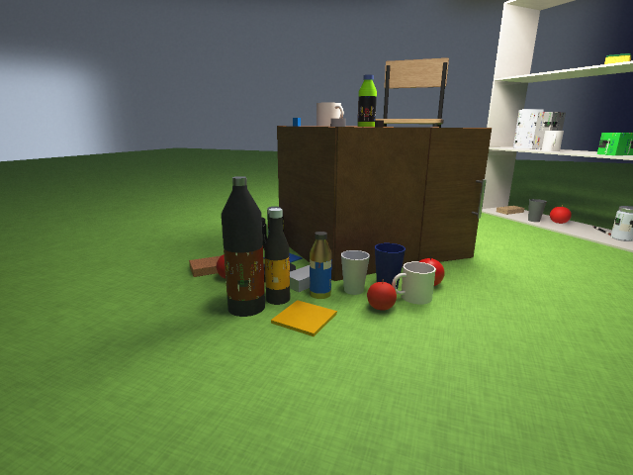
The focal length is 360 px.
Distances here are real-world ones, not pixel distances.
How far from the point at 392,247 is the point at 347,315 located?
247 millimetres

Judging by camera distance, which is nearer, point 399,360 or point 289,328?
point 399,360

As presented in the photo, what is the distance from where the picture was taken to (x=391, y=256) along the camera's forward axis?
914 mm

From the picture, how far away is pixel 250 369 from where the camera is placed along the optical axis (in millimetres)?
651

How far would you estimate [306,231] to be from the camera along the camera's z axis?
114.8cm

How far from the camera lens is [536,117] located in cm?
166.7

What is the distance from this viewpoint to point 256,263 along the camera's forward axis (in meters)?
0.808

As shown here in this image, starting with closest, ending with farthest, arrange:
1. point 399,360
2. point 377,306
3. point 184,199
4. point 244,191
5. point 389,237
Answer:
point 399,360, point 244,191, point 377,306, point 389,237, point 184,199

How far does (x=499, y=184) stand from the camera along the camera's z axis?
1.887 m

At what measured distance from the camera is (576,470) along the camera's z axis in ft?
1.522

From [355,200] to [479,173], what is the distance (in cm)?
42.7

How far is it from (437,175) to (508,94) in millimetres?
1019

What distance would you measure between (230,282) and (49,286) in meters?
0.552

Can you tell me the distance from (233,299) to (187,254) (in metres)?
0.475

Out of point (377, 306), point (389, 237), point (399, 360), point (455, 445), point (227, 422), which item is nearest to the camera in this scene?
point (455, 445)

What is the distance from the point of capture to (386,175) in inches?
39.36

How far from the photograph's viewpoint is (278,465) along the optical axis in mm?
468

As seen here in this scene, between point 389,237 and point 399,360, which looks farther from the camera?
point 389,237

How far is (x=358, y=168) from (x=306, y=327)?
434 mm

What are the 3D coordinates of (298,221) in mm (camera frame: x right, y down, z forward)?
(-60, -54, 1197)

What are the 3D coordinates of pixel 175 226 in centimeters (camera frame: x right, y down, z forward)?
(-60.7, -4.9, 156.1)

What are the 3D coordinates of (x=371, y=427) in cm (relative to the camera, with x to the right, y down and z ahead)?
(8.0, 27.7, 52.7)
